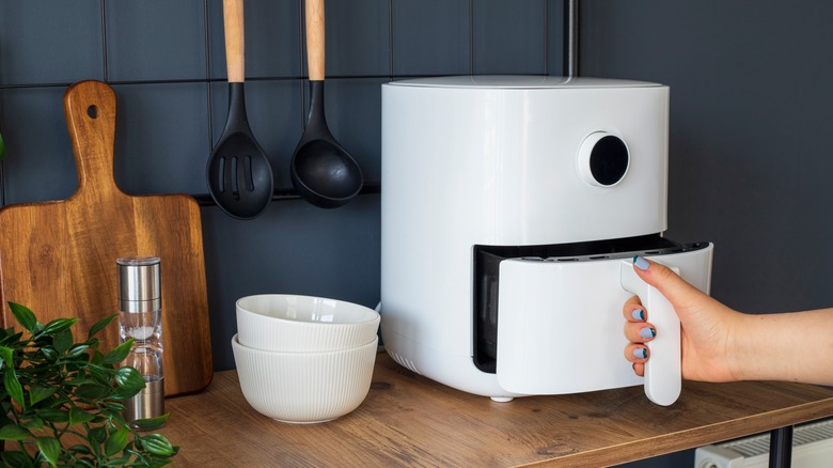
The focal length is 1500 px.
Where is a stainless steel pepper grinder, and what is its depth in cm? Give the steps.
Location: (143, 331)
Edges: (137, 256), (147, 417)
Span in pixels = √((147 - 137)² + (417 - 256)²) = 161 px
True span ≈ 14.4 cm
Depth = focal length · true span / span in pixels = 1500 · 14.4 / 161 = 134.2 cm
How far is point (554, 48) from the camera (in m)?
1.70
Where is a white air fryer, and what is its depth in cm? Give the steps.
Location: (525, 233)
Edges: (487, 76), (567, 390)
Span in pixels = √((567 - 487)² + (390 - 76)²) = 324 px
True span ≈ 29.4 cm
Depth = focal length · true span / span in pixels = 1500 · 29.4 / 324 = 136.1 cm
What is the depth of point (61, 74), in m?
1.40
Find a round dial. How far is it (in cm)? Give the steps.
Location: (603, 159)
Edges: (601, 186), (606, 131)
Span in pixels = √((606 - 601)² + (186 - 131)²) = 55 px
True span ≈ 4.9 cm
Depth = focal length · true span / span in pixels = 1500 · 4.9 / 55 = 133.6 cm
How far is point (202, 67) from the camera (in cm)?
147.4
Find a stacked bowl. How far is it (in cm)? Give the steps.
Location: (304, 355)
Edges: (232, 346), (373, 364)
Span in pixels = √((373 - 232)² + (364 - 346)²) = 142 px
True span ≈ 12.7 cm
Depth = focal length · true span / span in pixels = 1500 · 12.7 / 142 = 134.2 cm
